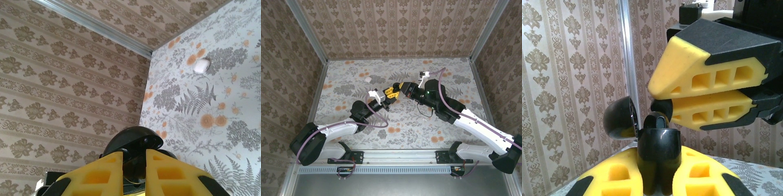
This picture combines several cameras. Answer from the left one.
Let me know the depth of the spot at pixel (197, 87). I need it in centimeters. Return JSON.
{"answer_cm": 50.8}
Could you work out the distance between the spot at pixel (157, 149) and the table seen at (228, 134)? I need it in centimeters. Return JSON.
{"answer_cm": 34.8}
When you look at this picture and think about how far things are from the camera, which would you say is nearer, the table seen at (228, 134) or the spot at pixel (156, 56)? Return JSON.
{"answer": "table seen at (228, 134)"}
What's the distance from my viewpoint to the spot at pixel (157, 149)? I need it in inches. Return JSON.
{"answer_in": 4.3}
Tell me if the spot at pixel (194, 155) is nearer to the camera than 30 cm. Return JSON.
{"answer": false}
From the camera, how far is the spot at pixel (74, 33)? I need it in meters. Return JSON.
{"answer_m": 0.736}
